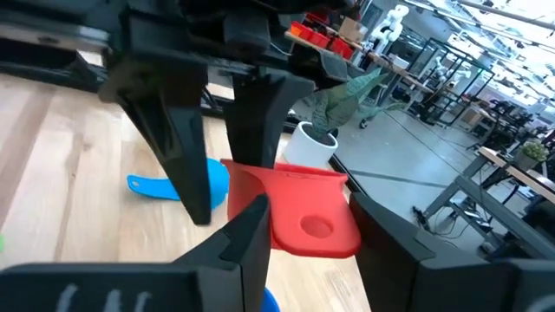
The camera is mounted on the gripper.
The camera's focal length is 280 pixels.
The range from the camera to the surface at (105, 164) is 36.3 centimetres.
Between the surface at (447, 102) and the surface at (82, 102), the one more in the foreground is the surface at (82, 102).
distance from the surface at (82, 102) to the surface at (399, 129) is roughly 499.5 centimetres
